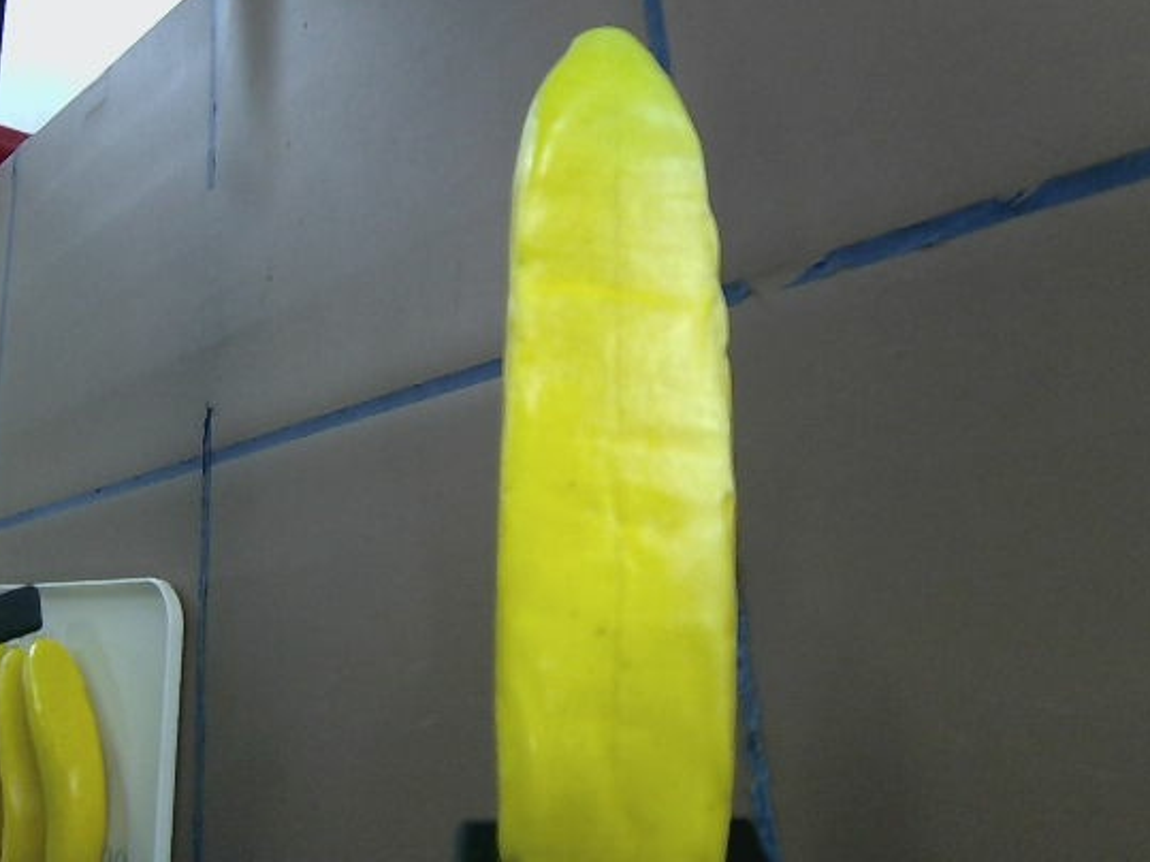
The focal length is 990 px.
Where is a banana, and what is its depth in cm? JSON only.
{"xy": [65, 724], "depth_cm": 70.3}
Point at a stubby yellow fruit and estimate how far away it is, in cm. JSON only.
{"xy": [619, 472], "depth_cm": 12.2}
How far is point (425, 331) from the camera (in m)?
0.542
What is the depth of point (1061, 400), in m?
0.319
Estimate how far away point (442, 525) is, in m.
0.507
